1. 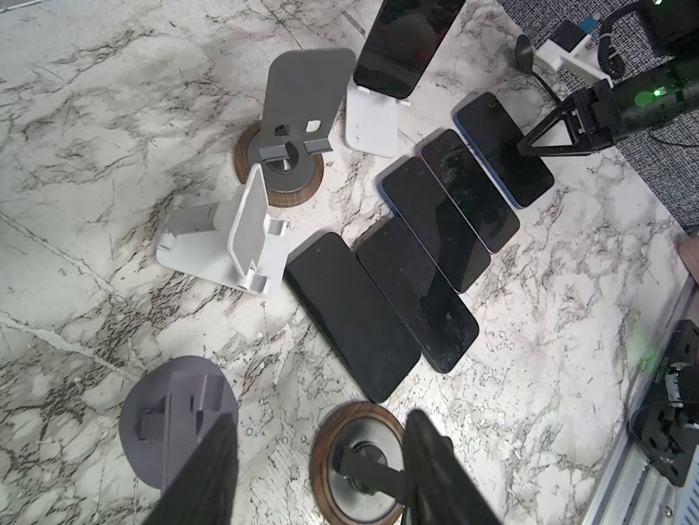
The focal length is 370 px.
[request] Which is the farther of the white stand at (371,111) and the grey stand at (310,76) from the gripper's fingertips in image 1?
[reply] The white stand
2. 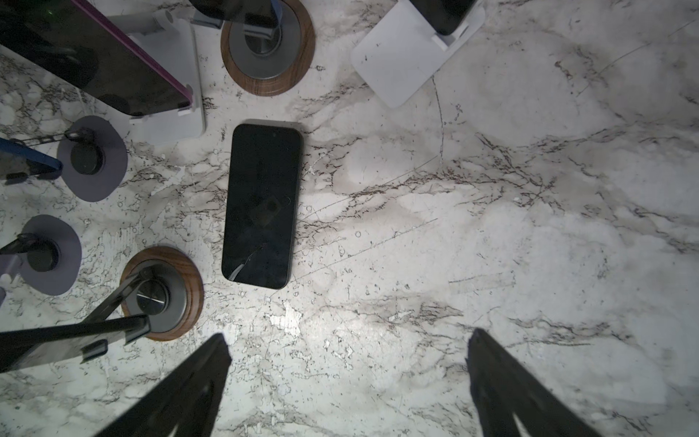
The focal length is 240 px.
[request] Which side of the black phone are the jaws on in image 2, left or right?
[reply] Right
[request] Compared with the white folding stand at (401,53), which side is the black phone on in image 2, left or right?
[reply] Left
